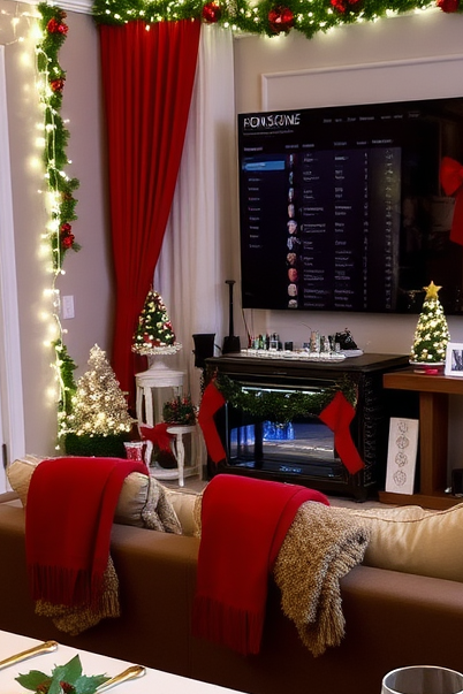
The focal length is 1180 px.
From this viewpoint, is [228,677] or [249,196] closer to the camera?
[228,677]

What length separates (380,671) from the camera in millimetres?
2551

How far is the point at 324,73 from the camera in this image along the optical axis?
6.69 meters

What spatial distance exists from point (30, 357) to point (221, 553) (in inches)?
157

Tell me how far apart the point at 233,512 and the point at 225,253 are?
4.49 m

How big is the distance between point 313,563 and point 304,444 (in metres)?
3.82

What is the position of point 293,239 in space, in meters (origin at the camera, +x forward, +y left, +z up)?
(6.71, -0.35, 0.60)

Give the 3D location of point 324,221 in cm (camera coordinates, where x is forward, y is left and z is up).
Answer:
(660, -51, 69)

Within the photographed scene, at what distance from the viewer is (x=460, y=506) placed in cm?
270

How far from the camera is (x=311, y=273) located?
6678 mm

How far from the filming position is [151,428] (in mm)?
6701

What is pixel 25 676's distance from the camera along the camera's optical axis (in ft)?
5.13

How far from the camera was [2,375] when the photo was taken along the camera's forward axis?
6.40 metres

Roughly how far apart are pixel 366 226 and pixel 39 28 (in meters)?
2.05

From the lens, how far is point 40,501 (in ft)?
10.0

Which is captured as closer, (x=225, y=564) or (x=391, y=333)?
(x=225, y=564)

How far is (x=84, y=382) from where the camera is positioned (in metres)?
6.60

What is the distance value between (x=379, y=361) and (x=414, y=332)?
1.07 feet

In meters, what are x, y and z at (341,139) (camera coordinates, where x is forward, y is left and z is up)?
(6.50, -0.60, 1.12)

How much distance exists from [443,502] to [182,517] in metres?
3.11
